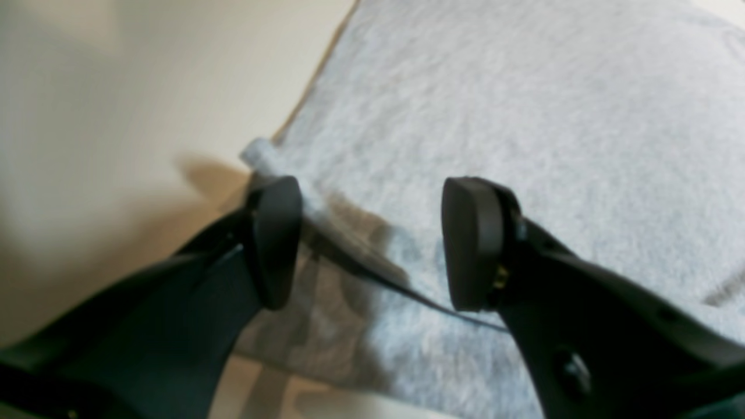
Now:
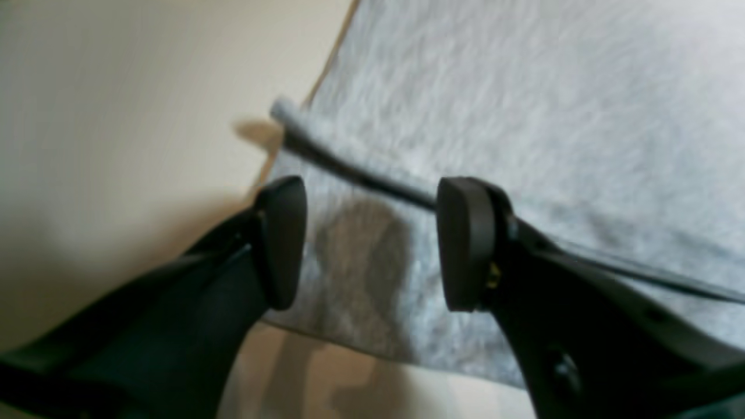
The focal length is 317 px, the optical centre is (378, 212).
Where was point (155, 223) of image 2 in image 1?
hidden
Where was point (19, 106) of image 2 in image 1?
out of view
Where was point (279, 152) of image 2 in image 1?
hidden
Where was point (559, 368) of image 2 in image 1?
on the gripper
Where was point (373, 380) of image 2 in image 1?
out of view
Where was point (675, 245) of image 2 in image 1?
hidden
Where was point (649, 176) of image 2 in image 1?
hidden
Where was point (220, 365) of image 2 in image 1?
on the gripper
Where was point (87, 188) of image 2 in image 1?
out of view
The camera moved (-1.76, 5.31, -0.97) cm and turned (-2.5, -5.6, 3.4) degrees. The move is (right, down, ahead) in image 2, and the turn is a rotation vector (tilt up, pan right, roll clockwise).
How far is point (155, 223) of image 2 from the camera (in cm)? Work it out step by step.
Same point in image 1: hidden, so can't triangulate
Estimated depth ≈ 14.8 cm
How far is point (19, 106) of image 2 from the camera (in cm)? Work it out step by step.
Same point in image 1: out of view, so can't triangulate
Estimated depth ≈ 18.1 cm
